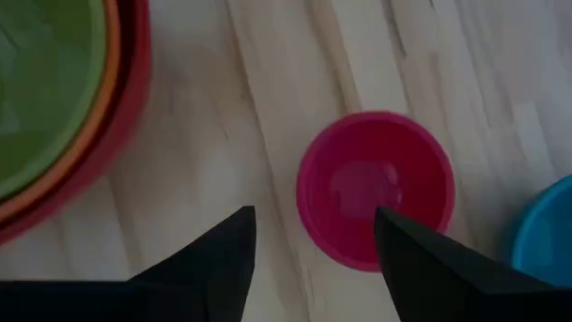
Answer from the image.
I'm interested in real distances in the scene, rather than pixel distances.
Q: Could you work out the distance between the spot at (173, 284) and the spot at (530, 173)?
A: 32.9 centimeters
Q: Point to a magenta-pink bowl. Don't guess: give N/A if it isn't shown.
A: (376, 187)
